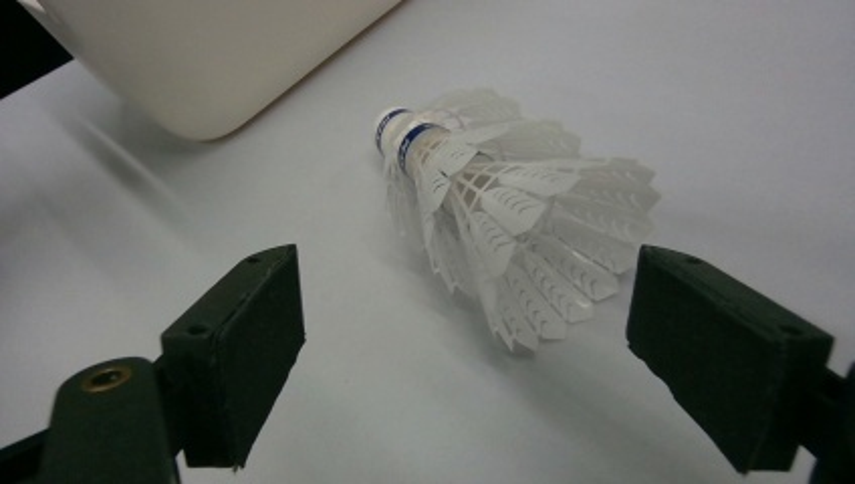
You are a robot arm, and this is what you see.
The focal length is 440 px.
**Let's figure out how wide the white shuttlecock is.**
0.065 m

**What's the overall length of the white shuttlecock?**
0.100 m

